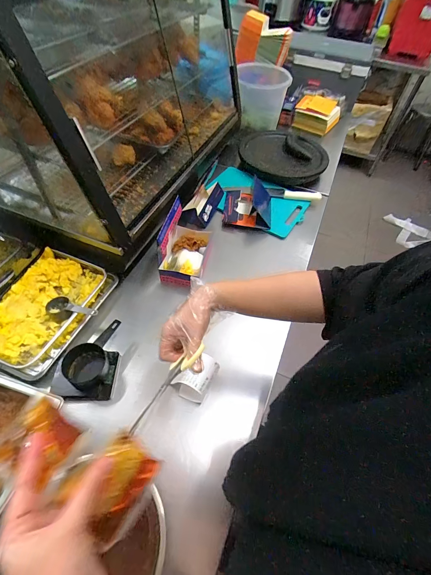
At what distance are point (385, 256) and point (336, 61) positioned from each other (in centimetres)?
124.1

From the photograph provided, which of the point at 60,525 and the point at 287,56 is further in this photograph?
the point at 287,56

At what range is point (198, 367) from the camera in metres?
0.432

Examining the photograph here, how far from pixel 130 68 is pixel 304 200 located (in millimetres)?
681

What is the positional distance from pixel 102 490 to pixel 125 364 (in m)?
0.390

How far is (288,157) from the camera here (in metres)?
1.121

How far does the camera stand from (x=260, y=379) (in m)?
0.862

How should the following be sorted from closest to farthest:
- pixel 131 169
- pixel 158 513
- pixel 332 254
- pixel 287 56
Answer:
pixel 158 513, pixel 131 169, pixel 287 56, pixel 332 254

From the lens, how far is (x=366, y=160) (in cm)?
246.4

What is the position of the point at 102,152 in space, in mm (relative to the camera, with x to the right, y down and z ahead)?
(-322, -385, 820)

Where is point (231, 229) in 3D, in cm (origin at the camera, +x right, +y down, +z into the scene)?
(5.2, -19.0, 94.1)

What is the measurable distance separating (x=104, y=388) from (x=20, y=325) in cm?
25.2

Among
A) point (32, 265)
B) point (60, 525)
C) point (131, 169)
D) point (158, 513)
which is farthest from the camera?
point (131, 169)

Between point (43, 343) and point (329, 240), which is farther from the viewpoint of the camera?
point (329, 240)

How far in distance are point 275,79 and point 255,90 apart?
1.014 ft

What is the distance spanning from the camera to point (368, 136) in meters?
2.344

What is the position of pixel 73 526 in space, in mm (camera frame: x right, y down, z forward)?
(-126, 212, 257)

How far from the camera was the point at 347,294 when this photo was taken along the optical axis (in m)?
0.451

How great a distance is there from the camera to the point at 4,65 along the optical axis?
44.7 cm

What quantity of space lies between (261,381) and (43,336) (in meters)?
0.594

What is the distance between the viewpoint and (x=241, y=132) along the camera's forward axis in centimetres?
116.2

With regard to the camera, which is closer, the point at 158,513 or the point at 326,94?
the point at 158,513

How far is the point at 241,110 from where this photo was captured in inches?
47.78
